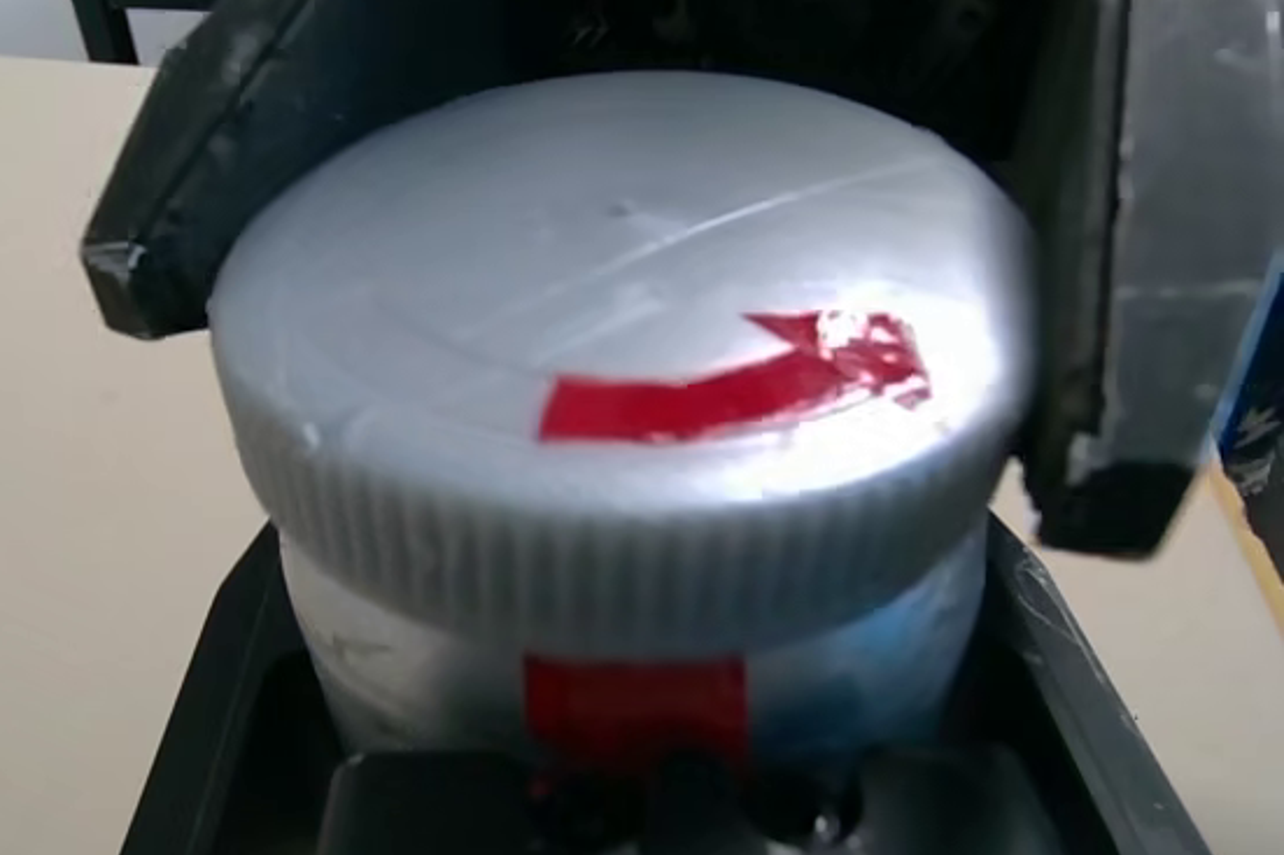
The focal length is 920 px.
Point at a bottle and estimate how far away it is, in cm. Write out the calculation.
Pixel: (614, 672)
Edges: (234, 429), (1021, 411)
Span in the image = sqrt((1021 - 234)**2 + (429 - 411)**2) = 787 px
Real span ~ 5.3 cm
Distance from the camera = focal length * real span / span in the image = 920 * 5.3 / 787 = 6.2 cm
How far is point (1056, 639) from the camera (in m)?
0.076
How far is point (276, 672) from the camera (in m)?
0.079
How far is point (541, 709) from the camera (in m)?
0.062
